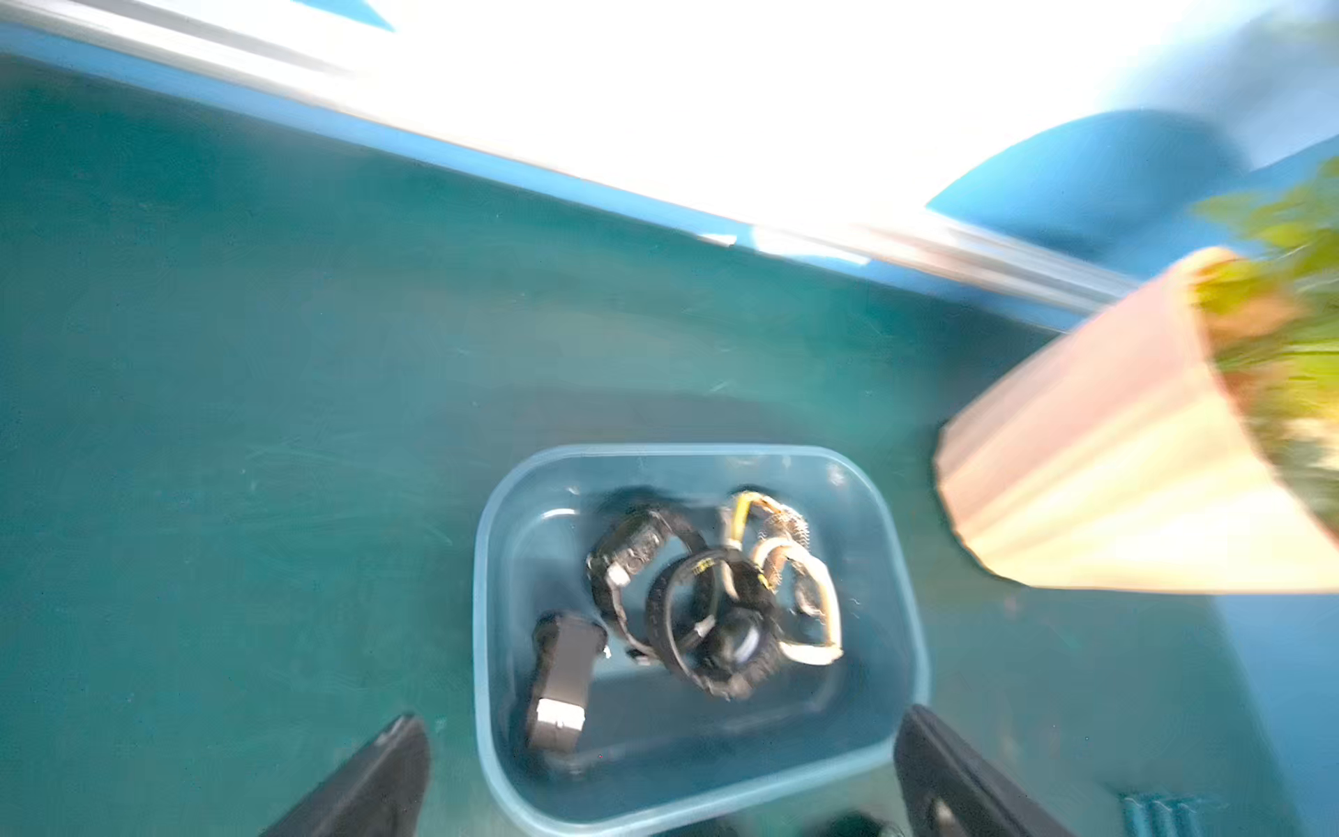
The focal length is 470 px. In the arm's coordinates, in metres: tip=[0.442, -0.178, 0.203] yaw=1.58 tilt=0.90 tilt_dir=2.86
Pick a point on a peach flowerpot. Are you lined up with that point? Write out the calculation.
Peach flowerpot: pixel (1109, 483)
Spot straight below the gripper: (561, 667)
Gap right in the picture ≈ 0.300 m
Gap up in the picture ≈ 0.090 m
Picture right, in the arm's axes = (cos(yaw), sin(yaw)) = (cos(1.58), sin(1.58)) = (-0.009, 1.000)
Picture up, in the arm's axes = (-sin(yaw), cos(yaw)) = (-1.000, -0.009)
Move = gap right * picture right + gap up * picture up = 0.300 * (-0.009, 1.000) + 0.090 * (-1.000, -0.009) = (-0.093, 0.299) m
New position = tip + move = (0.442, -0.178) + (-0.093, 0.299) = (0.349, 0.121) m
Distance to move = sqrt((-0.093)^2 + 0.299^2) = 0.313 m
Lined up (within 0.02 m)? 0.313 >= 0.02, so no
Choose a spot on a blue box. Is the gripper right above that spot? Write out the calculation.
Blue box: pixel (681, 757)
Spot straight below the gripper: (561, 667)
Gap right in the picture ≈ 0.076 m
Gap up in the picture ≈ -0.045 m
Picture right, in the arm's axes = (cos(yaw), sin(yaw)) = (cos(1.58), sin(1.58)) = (-0.009, 1.000)
Picture up, in the arm's axes = (-sin(yaw), cos(yaw)) = (-1.000, -0.009)
Move = gap right * picture right + gap up * picture up = 0.076 * (-0.009, 1.000) + (-0.045) * (-1.000, -0.009) = (0.044, 0.076) m
New position = tip + move = (0.442, -0.178) + (0.044, 0.076) = (0.486, -0.102) m
Distance to move = sqrt(0.044^2 + 0.076^2) = 0.088 m
Lined up (within 0.02 m)? 0.088 >= 0.02, so no
